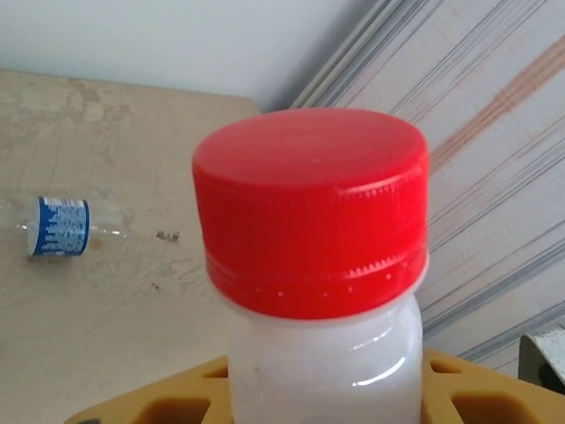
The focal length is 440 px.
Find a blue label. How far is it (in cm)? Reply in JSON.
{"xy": [58, 222], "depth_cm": 39.8}
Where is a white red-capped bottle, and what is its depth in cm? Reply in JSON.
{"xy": [315, 280], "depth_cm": 5.0}
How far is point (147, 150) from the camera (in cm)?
60.5
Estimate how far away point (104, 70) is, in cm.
62.8
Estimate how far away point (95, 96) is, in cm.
60.2
